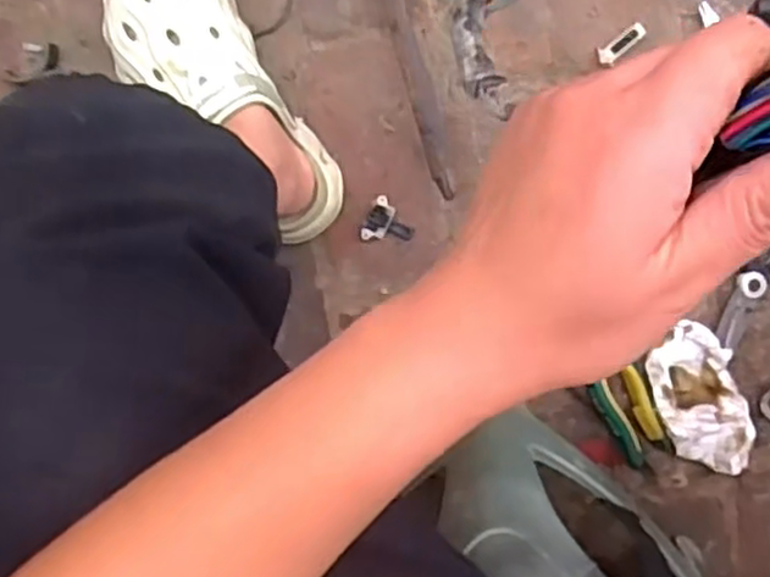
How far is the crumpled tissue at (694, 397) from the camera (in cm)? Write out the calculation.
Endpoints: (681, 320), (730, 475)
True span ≈ 15.0 cm
Span in the image = √((730 - 681)² + (475 - 320)²) = 163 px
Focal length ≈ 850 px
Depth = focal length × true span / span in the image = 850 × 15.0 / 163 = 78.2 cm
